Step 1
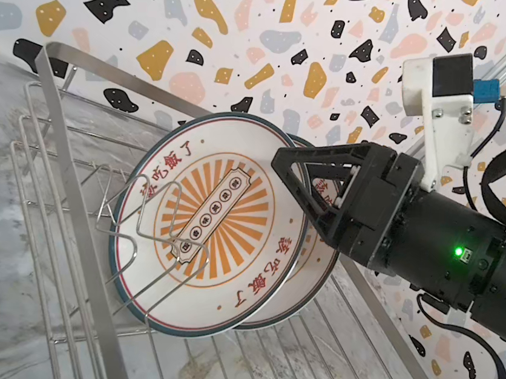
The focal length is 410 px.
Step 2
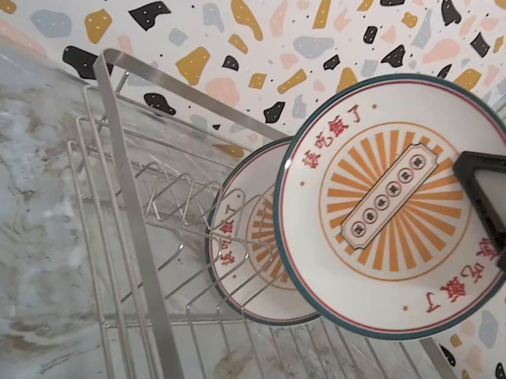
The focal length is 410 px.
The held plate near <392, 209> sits 29.3 cm from the camera.
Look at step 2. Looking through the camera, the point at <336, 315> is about 27.5 cm away.
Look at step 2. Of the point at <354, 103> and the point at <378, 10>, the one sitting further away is the point at <378, 10>.
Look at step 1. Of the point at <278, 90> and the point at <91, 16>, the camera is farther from the point at <278, 90>.
